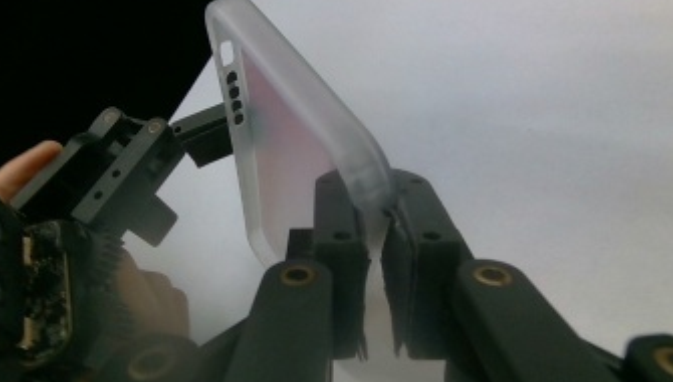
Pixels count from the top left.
the spot at pixel (621,67) z-depth ... 7.7 in.
the spot at pixel (645,123)/the spot at pixel (364,376) farther from lens ... The spot at pixel (364,376).
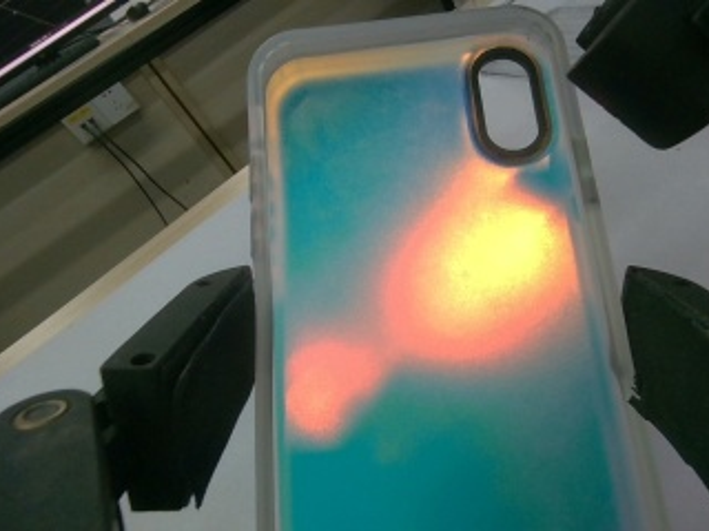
the spot at pixel (555,259) z-depth ... 3.4 in.
the spot at pixel (185,151)/the spot at pixel (495,375) farther from lens ... The spot at pixel (185,151).
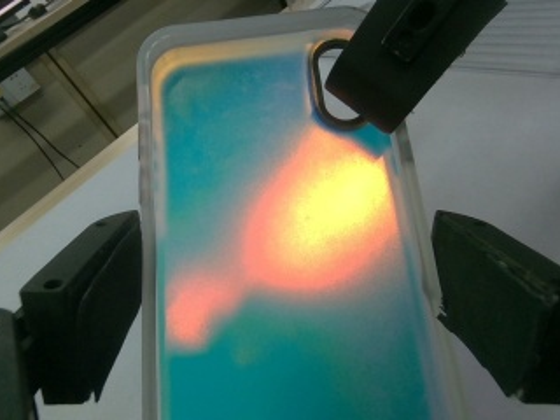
the spot at pixel (559,161) z-depth ... 7.4 in.
the spot at pixel (167,338)/the spot at pixel (538,62) farther from lens ... The spot at pixel (538,62).
